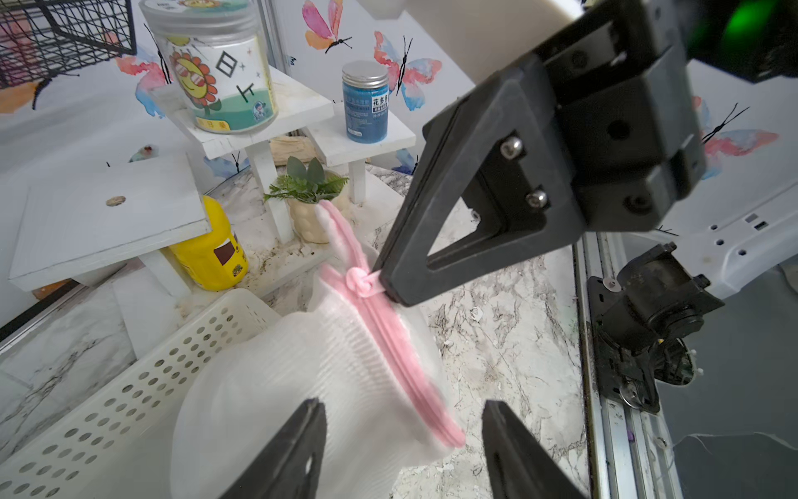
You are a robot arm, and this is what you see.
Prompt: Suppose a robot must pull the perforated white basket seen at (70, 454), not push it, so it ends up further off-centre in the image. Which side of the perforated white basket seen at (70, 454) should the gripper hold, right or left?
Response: left

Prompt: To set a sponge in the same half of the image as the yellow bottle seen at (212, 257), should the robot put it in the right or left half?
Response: left

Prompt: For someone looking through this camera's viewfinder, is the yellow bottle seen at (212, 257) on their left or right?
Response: left

